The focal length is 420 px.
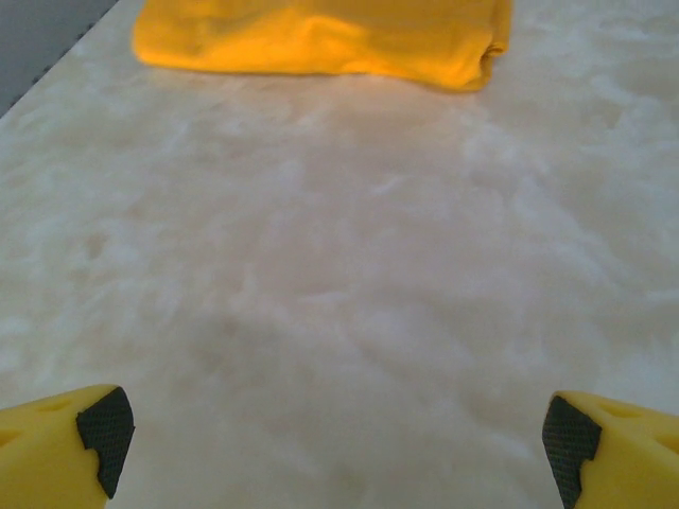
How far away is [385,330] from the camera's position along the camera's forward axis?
157mm

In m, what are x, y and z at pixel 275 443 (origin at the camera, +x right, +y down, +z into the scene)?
(-0.019, 0.062, 0.139)

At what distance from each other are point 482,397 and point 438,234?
68mm

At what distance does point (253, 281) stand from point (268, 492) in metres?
0.077

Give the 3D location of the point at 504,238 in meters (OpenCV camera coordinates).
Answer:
(0.072, -0.008, 0.175)

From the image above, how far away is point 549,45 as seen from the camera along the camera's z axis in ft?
0.794

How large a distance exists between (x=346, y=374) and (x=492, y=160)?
0.404 feet

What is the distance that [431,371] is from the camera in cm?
14.8

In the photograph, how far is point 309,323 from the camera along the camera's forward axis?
160 mm

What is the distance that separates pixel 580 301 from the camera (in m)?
0.157

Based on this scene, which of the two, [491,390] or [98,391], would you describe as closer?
[98,391]

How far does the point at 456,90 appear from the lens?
226 millimetres

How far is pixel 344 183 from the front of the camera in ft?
0.643

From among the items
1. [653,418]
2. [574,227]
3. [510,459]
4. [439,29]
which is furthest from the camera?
[439,29]

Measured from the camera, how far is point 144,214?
0.638ft

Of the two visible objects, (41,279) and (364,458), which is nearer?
(364,458)

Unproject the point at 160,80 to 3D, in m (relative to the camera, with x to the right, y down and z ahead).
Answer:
(-0.103, -0.107, 0.249)

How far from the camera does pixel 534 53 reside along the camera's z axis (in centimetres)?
23.9

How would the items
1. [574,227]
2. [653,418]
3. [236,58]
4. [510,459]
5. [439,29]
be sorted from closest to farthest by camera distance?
[653,418], [510,459], [574,227], [439,29], [236,58]

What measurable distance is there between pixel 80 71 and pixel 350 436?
0.270 m

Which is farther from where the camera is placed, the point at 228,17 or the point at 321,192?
the point at 228,17

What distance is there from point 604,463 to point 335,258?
0.118 meters

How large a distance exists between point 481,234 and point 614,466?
11.7 cm
